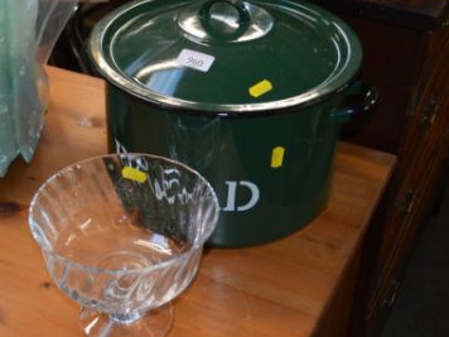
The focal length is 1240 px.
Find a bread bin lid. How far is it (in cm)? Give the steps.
Position in the image: (226, 49)
Edges: (87, 44), (360, 54)
Size in the image = √((360 - 87)² + (54 - 44)²) = 273 px
Actual size ≈ 29.4 cm
Depth = focal length · actual size / size in the image = 1240 · 29.4 / 273 = 133.5 cm
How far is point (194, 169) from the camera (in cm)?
131.7
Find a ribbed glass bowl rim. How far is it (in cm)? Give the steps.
Position in the image: (129, 269)
Edges: (28, 221), (217, 218)
Size in the image = √((217 - 28)² + (221 - 218)²) = 189 px
Actual size ≈ 18.7 cm
Depth = focal length · actual size / size in the image = 1240 · 18.7 / 189 = 122.7 cm
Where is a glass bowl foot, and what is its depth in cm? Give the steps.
Position in the image: (126, 327)
Edges: (83, 330), (170, 326)
Size in the image = √((170 - 83)² + (330 - 326)²) = 87 px
Actual size ≈ 9.1 cm
Depth = focal length · actual size / size in the image = 1240 · 9.1 / 87 = 129.7 cm
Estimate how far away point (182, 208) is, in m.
1.366
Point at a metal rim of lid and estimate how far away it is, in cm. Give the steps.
Position in the image: (221, 109)
Edges: (90, 56), (355, 76)
Size in the image = √((355 - 90)² + (76 - 56)²) = 266 px
Actual size ≈ 27.8 cm
Depth = focal length · actual size / size in the image = 1240 · 27.8 / 266 = 129.6 cm
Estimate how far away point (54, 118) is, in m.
1.585
